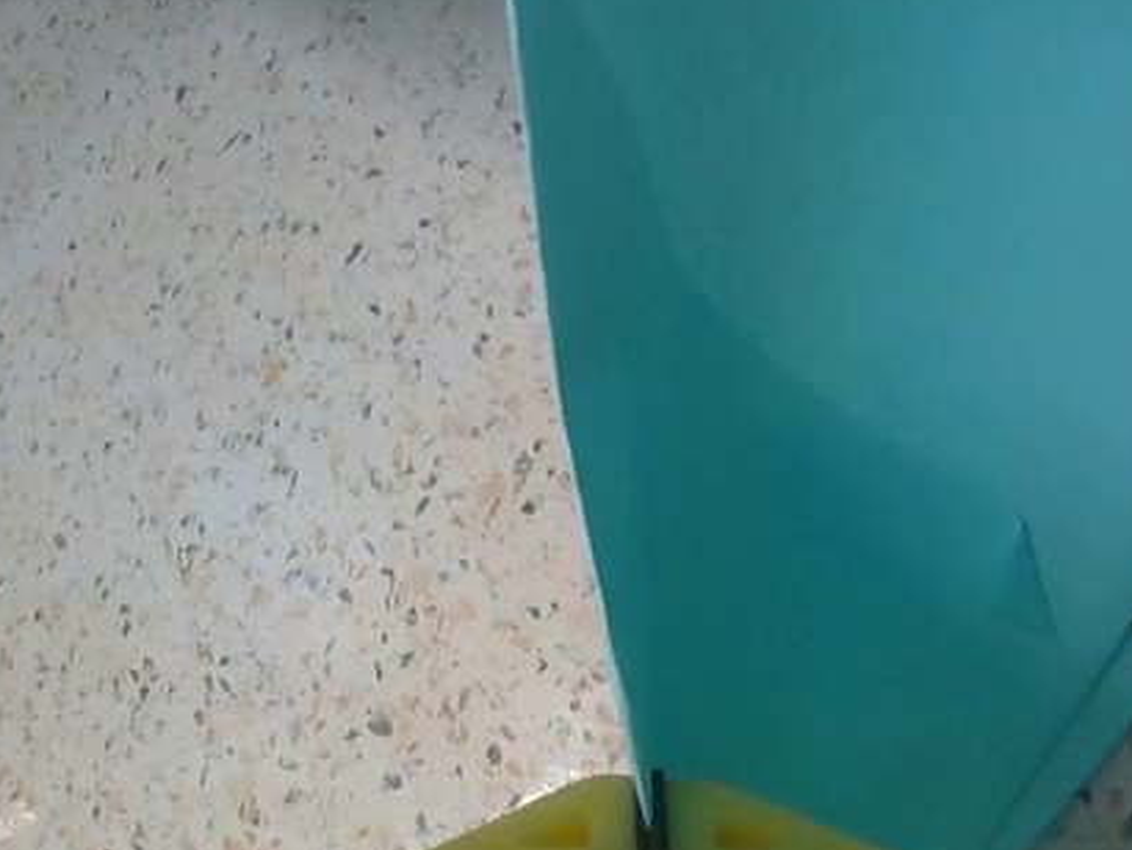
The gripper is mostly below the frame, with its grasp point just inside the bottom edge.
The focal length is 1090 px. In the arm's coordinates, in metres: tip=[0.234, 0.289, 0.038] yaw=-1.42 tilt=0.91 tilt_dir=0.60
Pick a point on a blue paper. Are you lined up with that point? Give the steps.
Blue paper: pixel (983, 109)
Spot straight below the gripper: (795, 832)
Error right in the image ~ 0.031 m
Error up in the image ~ 0.079 m
Image right, in the arm's axes = (cos(yaw), sin(yaw)) = (cos(-1.42), sin(-1.42)) = (0.150, -0.989)
Image up, in the arm's axes = (-sin(yaw), cos(yaw)) = (0.989, 0.150)
Move = error right * image right + error up * image up = 0.031 * (0.150, -0.989) + 0.079 * (0.989, 0.150) = (0.083, -0.019) m
Goal = tip + move = (0.234, 0.289) + (0.083, -0.019) = (0.317, 0.270) m
Distance to move = sqrt(0.083**2 + (-0.019)**2) = 0.085 m
Lined up (within 0.02 m)? 0.085 >= 0.02, so no
